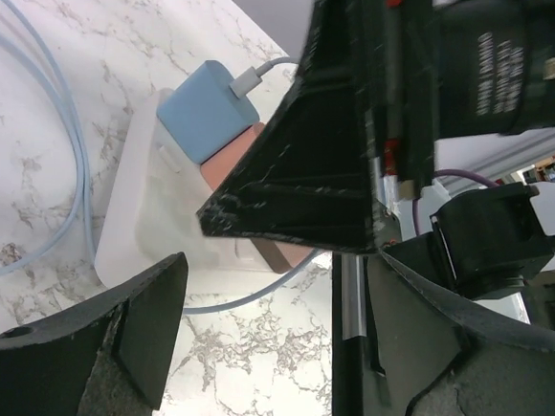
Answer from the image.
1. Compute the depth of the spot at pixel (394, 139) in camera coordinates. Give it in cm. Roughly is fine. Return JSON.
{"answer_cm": 15}
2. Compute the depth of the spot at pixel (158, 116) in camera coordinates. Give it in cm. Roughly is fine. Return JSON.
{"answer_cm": 22}
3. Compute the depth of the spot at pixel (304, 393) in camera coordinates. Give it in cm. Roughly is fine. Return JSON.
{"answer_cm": 26}
